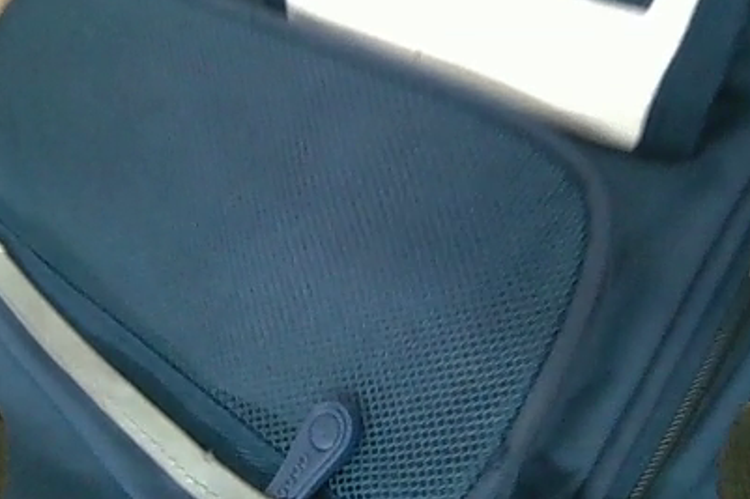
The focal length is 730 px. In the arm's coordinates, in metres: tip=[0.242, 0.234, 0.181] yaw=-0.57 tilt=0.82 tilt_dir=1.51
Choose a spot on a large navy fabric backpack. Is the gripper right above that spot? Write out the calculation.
Large navy fabric backpack: pixel (449, 120)
Spot straight below the gripper: (505, 415)
Offset right in the picture: about -0.011 m
Offset up in the picture: about 0.065 m
Picture right, in the arm's axes = (cos(yaw), sin(yaw)) = (cos(-0.57), sin(-0.57)) = (0.842, -0.540)
Picture up, in the arm's axes = (-sin(yaw), cos(yaw)) = (0.540, 0.842)
Move = offset right * picture right + offset up * picture up = -0.011 * (0.842, -0.540) + 0.065 * (0.540, 0.842) = (0.026, 0.061) m
New position = tip + move = (0.242, 0.234) + (0.026, 0.061) = (0.268, 0.295) m
Length of the move = sqrt(0.026^2 + 0.061^2) = 0.066 m
Lined up (within 0.02 m)? 0.066 >= 0.02, so no
